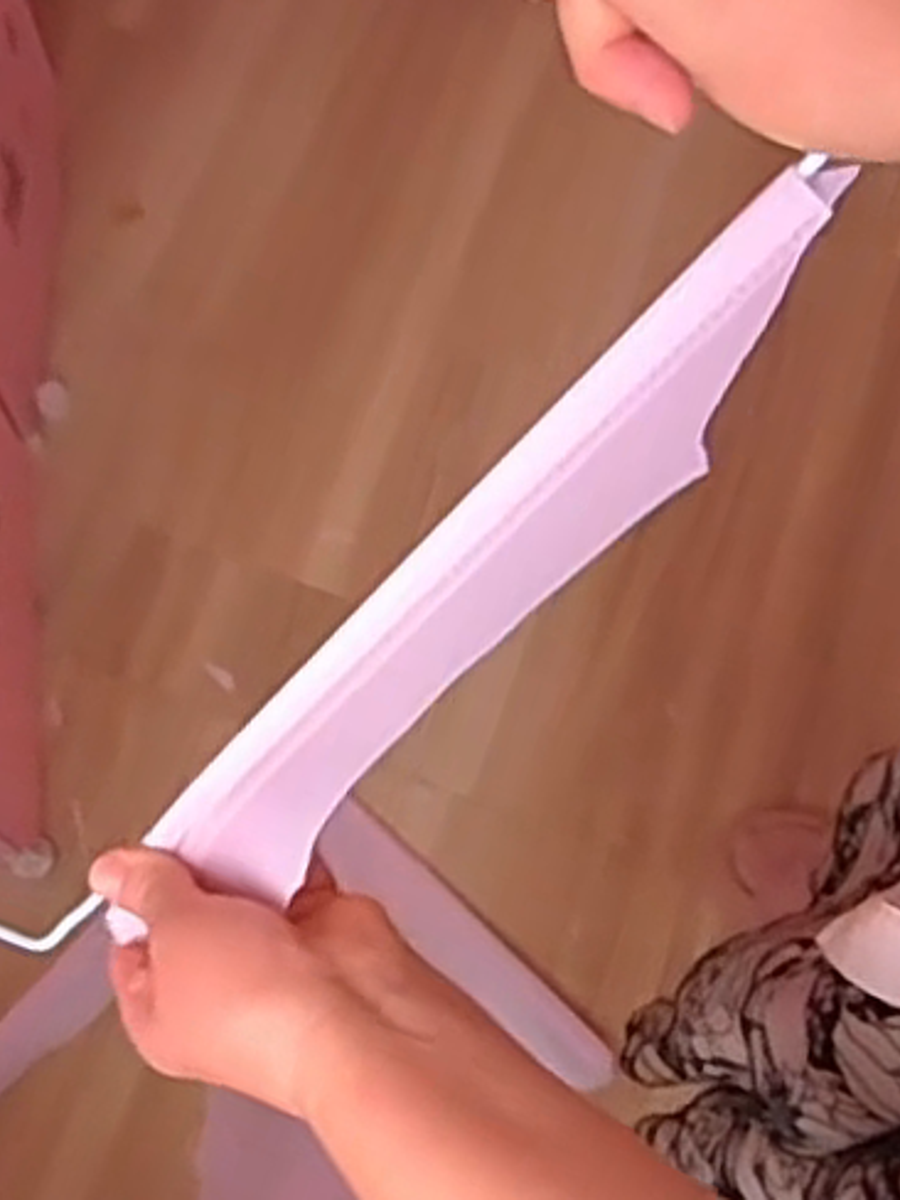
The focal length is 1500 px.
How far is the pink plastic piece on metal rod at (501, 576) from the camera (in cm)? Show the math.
Edges: (858, 170), (187, 865)
Physical size ≈ 23.9 cm
Size in pixels = sqrt((858 - 187)^2 + (865 - 170)^2) = 966 px
Depth = focal length * physical size / size in pixels = 1500 * 23.9 / 966 = 37.1 cm
